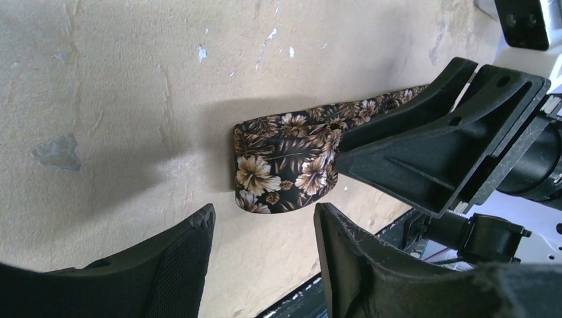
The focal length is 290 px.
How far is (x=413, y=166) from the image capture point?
191mm

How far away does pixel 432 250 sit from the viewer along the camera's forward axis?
0.546m

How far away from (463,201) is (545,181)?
0.056 m

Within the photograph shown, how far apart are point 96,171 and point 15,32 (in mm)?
63

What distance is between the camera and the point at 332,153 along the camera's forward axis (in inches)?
7.61

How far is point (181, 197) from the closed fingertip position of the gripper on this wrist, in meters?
0.062

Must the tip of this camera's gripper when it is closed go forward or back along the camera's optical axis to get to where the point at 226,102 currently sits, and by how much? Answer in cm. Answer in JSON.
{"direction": "forward", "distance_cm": 3.0}

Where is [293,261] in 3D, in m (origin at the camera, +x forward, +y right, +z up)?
(0.279, 0.008, -0.098)

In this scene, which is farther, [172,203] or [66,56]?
[172,203]

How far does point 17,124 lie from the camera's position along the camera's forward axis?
113 millimetres

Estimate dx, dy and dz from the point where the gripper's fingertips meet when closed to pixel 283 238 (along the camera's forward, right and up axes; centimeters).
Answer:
(11.0, 0.6, -4.4)

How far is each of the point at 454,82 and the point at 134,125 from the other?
21.6 centimetres

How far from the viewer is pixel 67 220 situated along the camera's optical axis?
13.5cm

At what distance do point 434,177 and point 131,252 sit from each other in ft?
0.586

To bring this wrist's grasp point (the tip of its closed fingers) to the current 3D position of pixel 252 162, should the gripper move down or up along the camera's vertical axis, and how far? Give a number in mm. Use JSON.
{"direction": "up", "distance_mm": 24}

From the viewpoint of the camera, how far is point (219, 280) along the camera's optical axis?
0.711 feet

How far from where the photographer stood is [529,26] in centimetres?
18.2

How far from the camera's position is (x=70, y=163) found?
5.09 inches

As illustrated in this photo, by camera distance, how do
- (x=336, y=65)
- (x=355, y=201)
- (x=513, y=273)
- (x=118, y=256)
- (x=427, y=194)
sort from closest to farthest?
(x=513, y=273) < (x=118, y=256) < (x=427, y=194) < (x=336, y=65) < (x=355, y=201)

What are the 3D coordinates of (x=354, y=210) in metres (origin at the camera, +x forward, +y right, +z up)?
(0.342, 0.083, -0.058)

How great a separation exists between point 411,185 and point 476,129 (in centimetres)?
5.3

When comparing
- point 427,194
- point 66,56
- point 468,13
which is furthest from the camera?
point 468,13

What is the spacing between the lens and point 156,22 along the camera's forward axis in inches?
5.43

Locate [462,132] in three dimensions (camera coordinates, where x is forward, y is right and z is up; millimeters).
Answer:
(177, 111, 18)

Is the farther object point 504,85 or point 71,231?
point 504,85

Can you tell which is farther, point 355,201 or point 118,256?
point 355,201

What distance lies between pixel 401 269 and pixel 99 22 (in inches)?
5.88
